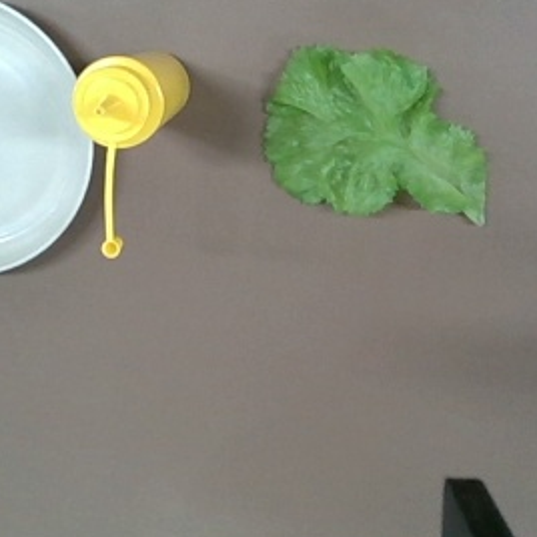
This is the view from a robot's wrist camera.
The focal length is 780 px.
width of the green lettuce leaf?
Answer: Roughly 14 centimetres.
I'm trying to tell which is farther from the camera, the green lettuce leaf or the yellow squeeze bottle.
Answer: The more distant is the green lettuce leaf.
